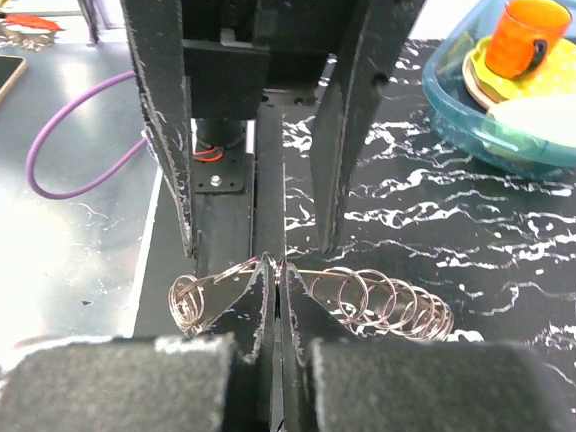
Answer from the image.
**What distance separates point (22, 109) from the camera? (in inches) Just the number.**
23.6

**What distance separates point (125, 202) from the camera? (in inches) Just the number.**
19.7

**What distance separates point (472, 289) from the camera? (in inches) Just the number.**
17.1

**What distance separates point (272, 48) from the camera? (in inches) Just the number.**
6.8

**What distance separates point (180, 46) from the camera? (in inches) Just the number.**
5.5

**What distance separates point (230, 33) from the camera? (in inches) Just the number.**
6.7

